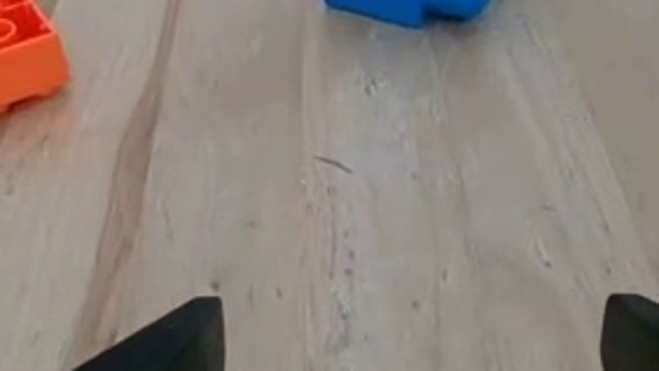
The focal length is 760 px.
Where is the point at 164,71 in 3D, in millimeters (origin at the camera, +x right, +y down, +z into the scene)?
(-56, -39, 262)

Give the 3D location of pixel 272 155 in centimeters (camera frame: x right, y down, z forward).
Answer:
(-1.7, -0.9, 23.2)

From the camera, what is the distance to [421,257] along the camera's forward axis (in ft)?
0.67

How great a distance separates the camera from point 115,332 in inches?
7.39

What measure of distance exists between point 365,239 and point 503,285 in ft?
0.13

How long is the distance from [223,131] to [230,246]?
47 millimetres

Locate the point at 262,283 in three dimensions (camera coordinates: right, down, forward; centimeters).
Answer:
(-1.7, 2.6, 19.8)

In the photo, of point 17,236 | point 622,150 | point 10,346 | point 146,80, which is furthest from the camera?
point 146,80

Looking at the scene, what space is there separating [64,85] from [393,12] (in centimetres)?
11.8

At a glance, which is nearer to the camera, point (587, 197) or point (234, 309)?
point (234, 309)

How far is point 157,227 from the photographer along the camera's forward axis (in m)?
0.21

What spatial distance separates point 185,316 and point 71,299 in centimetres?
10.9

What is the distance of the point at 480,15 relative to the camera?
286mm

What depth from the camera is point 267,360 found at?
0.598ft

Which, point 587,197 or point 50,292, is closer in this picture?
point 50,292

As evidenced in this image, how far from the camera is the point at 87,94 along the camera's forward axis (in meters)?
0.25

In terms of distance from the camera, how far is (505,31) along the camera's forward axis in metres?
0.28

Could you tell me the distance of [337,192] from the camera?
22.1cm

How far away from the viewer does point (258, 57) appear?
267 mm

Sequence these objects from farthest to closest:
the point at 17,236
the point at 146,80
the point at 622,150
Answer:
the point at 146,80, the point at 622,150, the point at 17,236

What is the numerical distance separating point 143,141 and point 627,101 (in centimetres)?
15.8

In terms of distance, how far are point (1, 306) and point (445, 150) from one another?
132 mm

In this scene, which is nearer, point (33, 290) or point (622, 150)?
point (33, 290)
